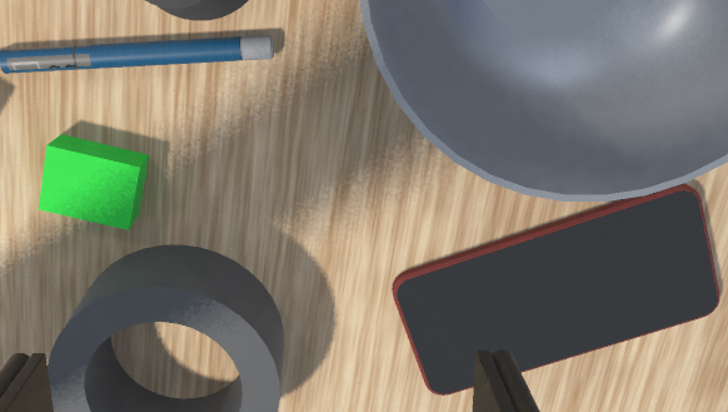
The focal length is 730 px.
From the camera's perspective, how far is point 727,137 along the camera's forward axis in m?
0.300

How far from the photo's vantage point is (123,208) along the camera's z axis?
13.45 inches

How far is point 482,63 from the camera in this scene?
0.336 metres

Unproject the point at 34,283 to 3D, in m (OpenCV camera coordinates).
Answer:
(-0.174, 0.041, 0.375)

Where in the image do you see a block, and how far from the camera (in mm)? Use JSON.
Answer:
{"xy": [93, 182], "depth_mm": 336}

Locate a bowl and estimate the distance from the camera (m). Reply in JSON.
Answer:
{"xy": [601, 30], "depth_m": 0.342}

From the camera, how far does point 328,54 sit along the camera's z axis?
1.125 feet

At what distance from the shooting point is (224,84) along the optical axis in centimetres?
34.5

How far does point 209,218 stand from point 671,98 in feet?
0.730

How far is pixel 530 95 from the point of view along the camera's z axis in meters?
0.339

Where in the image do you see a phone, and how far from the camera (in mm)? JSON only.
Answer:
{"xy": [561, 288], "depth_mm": 385}

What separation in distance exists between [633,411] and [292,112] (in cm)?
25.7

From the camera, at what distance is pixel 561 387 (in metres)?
0.416

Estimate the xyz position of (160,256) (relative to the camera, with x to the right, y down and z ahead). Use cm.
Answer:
(-10.2, 2.5, 35.9)

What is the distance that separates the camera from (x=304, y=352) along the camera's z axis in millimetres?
399

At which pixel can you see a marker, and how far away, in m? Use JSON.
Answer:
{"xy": [126, 54], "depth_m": 0.326}

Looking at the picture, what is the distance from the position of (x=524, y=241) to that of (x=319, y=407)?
0.485ft
